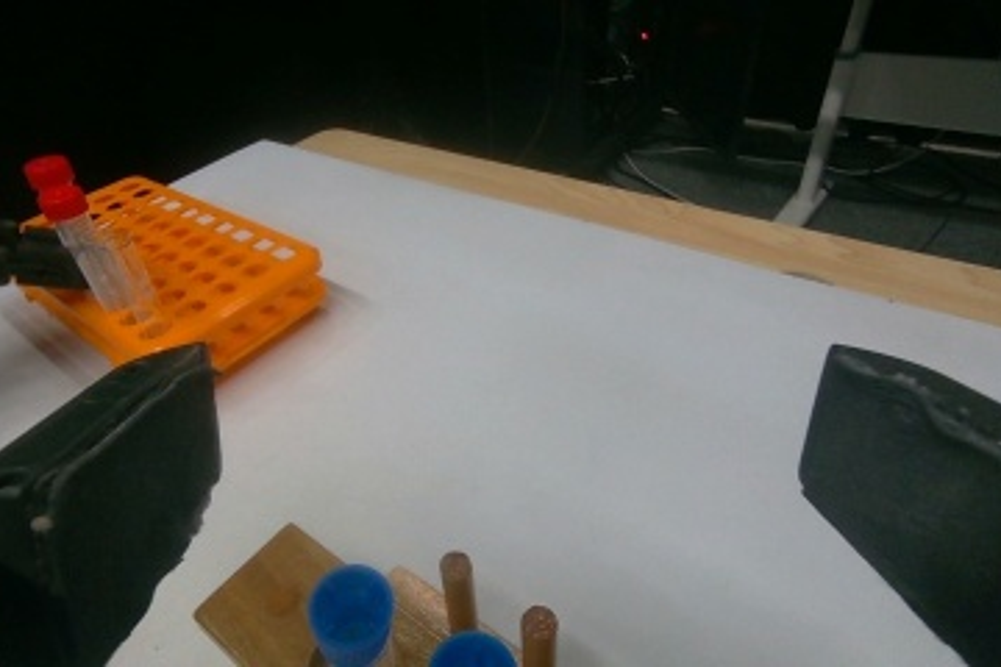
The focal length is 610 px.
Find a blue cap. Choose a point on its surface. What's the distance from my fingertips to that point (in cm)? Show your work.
Where the fingertips would meet: pixel (494, 368), depth ≈ 11.2 cm
Blue cap: pixel (351, 601), depth ≈ 11.7 cm
Forward = object depth - fingertip depth = 11.7 - 11.2 = 0.5 cm
Right of the fingertips ≈ -2.7 cm
Down from the fingertips ≈ 4.6 cm
Total distance = √(forward² + right² + down²) = √(0.5² + (-2.7)² + 4.6²) = 5.4 cm
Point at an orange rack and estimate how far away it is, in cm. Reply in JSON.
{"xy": [232, 270], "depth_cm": 36.9}
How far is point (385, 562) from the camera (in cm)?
25.8
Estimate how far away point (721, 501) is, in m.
0.263
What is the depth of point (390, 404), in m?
0.332
